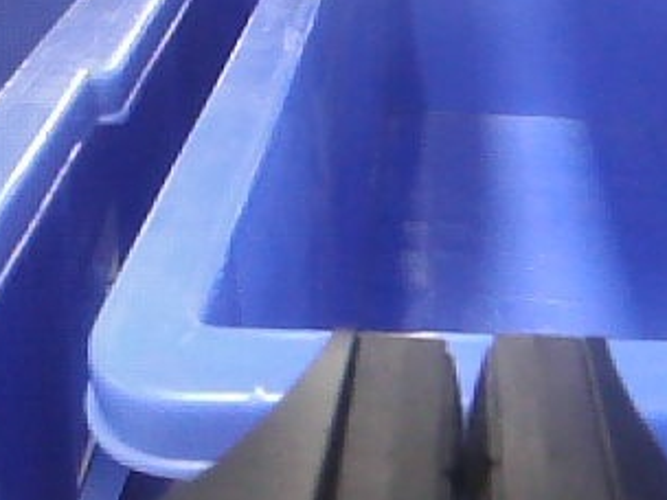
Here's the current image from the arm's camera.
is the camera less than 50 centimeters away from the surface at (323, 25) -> yes
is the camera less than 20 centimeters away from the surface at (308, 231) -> no
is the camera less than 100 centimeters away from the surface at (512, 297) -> yes
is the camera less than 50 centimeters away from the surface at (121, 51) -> yes
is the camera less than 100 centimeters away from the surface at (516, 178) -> yes
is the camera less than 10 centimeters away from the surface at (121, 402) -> no
